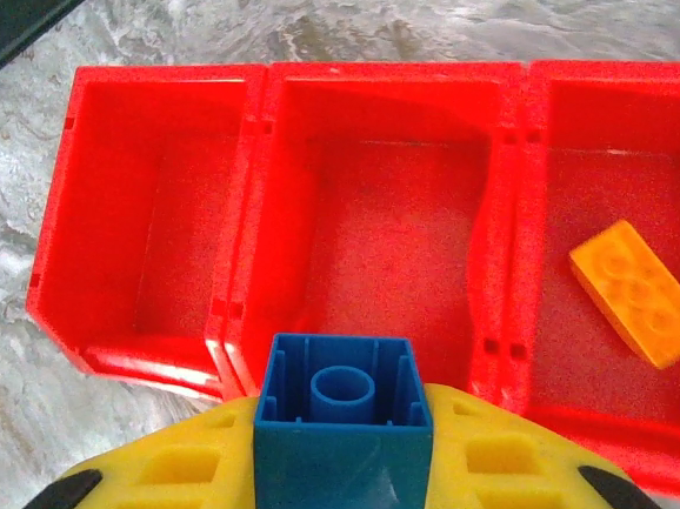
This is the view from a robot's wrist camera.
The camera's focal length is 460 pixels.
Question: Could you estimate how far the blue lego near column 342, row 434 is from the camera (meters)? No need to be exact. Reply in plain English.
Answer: The depth of the blue lego near column 342, row 434 is 0.07 meters.

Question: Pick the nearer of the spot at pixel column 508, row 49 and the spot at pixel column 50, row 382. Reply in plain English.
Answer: Comparing the spot at pixel column 508, row 49 with the spot at pixel column 50, row 382, the nearer to the camera is the spot at pixel column 508, row 49.

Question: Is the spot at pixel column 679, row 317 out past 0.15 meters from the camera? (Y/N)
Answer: Y

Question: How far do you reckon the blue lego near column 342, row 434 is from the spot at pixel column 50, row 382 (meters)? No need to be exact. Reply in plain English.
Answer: The spot at pixel column 50, row 382 lies at a distance from the blue lego near column 342, row 434 of about 0.33 meters.

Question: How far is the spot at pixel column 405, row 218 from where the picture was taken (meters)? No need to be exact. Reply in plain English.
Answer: Measured from the camera, the spot at pixel column 405, row 218 is 0.28 meters away.

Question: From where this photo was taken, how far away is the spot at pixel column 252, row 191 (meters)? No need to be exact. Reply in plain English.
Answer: Seen from the camera, the spot at pixel column 252, row 191 lies at a depth of 0.22 meters.

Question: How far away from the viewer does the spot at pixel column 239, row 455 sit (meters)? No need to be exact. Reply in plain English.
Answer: The spot at pixel column 239, row 455 is at a depth of 0.07 meters.

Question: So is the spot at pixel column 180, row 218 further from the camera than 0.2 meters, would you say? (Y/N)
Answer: Y

